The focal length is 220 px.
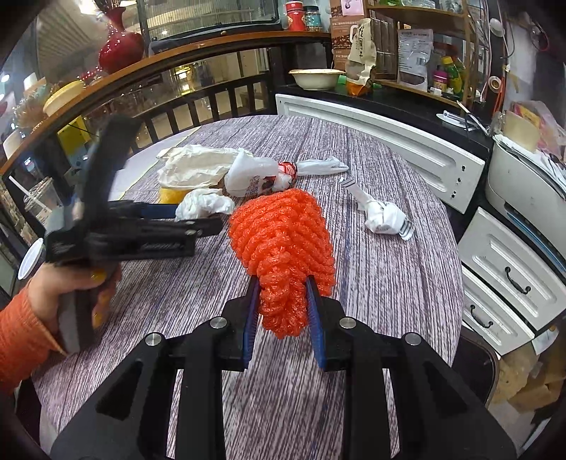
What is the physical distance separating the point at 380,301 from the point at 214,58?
4.970 feet

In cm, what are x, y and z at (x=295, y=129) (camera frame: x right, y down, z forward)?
(2.6, -21.6, 44.0)

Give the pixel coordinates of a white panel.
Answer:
(389, 142)

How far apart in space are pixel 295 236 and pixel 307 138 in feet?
1.119

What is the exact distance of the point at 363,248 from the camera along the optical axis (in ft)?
0.668

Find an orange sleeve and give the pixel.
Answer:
(21, 326)

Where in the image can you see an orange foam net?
(283, 241)

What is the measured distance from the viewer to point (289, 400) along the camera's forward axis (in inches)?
4.59

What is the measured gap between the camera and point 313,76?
586mm

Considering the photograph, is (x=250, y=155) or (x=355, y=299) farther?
(x=250, y=155)

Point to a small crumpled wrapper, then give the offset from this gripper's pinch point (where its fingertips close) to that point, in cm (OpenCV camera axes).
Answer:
(382, 212), offset (9.6, -5.2, 6.9)

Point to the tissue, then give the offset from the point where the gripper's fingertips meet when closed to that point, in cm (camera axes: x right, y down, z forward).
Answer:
[202, 205], offset (-8.8, -6.1, 8.9)

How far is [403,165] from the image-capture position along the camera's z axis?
30.4 centimetres

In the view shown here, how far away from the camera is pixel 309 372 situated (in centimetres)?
13.1

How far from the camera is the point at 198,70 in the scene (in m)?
1.013

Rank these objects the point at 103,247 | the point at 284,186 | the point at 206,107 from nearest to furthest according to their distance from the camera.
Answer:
the point at 103,247 → the point at 284,186 → the point at 206,107

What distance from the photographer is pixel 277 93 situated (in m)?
0.781

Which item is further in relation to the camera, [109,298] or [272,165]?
[272,165]

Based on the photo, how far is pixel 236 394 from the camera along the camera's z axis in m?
0.122

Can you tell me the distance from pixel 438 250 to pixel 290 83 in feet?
4.523

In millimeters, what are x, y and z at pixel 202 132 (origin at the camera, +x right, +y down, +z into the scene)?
(-222, -261, 521)

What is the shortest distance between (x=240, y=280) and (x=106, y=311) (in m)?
0.141
